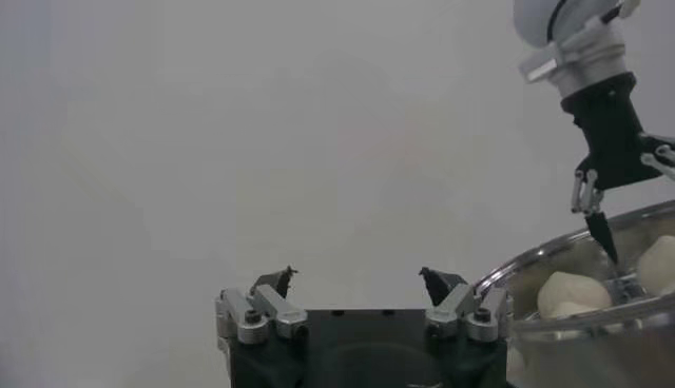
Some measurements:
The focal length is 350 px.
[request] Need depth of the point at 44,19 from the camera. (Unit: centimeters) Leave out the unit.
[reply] 69.0
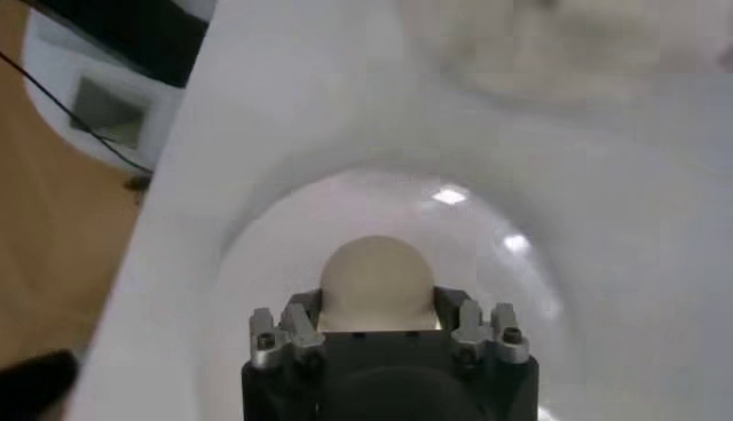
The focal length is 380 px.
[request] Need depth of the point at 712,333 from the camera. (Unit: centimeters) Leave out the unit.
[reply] 36.8
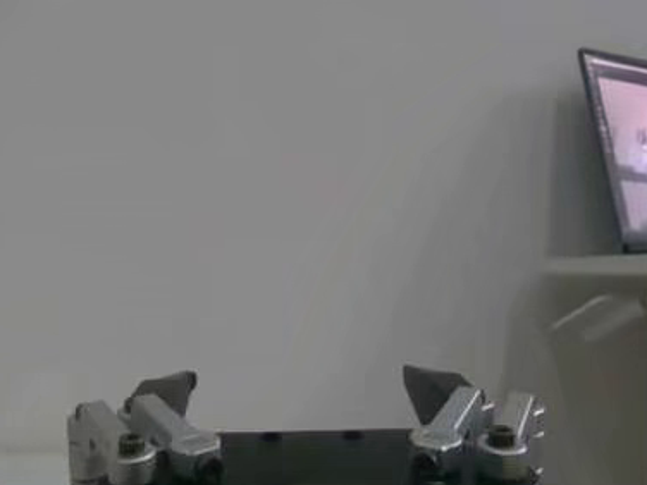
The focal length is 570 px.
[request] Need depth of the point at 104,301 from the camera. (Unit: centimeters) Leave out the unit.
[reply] 55.5
